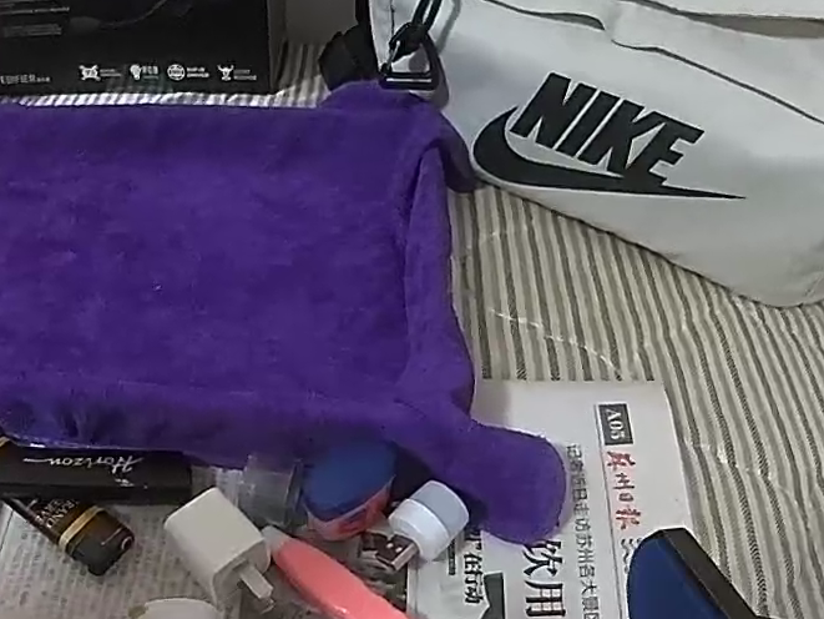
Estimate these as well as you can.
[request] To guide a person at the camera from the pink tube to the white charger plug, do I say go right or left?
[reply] left
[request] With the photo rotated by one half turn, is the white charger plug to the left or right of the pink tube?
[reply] right
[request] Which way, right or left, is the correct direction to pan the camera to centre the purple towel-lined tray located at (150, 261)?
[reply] left
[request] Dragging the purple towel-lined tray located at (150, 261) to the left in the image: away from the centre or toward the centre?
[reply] away from the centre
